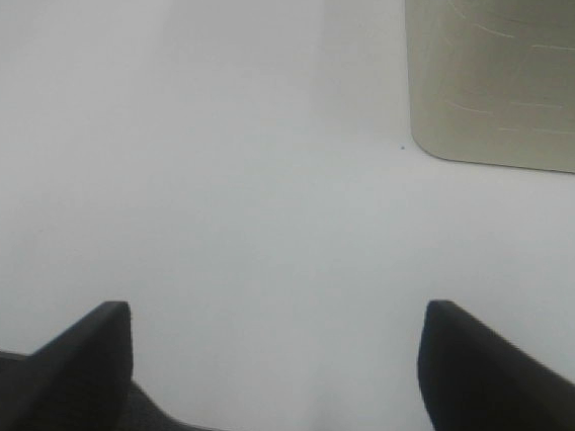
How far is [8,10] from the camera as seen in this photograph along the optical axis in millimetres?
473

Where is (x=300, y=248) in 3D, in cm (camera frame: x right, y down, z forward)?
(0.9, 2.3, 36.1)

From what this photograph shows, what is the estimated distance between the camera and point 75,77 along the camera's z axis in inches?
17.06

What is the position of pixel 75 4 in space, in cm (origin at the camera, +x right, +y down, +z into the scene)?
(-20.3, -20.2, 48.2)

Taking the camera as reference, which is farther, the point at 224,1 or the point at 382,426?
the point at 224,1

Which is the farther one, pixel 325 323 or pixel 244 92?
pixel 244 92

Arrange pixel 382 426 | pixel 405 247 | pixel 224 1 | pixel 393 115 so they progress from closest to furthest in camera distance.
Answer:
pixel 382 426, pixel 405 247, pixel 393 115, pixel 224 1

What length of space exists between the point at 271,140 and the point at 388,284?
0.149 metres

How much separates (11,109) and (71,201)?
0.110 meters

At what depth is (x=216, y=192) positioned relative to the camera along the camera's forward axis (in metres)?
0.381

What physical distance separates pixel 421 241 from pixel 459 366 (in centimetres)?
27.5

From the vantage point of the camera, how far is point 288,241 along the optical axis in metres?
0.363

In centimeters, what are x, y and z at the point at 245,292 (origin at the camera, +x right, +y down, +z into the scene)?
(-2.8, 5.2, 34.1)

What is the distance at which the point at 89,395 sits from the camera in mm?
95

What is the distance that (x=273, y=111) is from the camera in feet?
1.397

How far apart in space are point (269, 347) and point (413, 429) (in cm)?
9.6

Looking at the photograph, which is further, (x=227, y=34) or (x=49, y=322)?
(x=227, y=34)

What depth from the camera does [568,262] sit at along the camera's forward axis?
36.6 centimetres

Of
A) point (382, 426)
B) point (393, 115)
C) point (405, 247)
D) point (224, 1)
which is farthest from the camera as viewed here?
point (224, 1)

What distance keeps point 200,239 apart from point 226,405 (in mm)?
114

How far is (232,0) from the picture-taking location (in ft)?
1.632

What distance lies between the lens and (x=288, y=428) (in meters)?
0.299

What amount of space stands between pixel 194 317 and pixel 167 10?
311mm
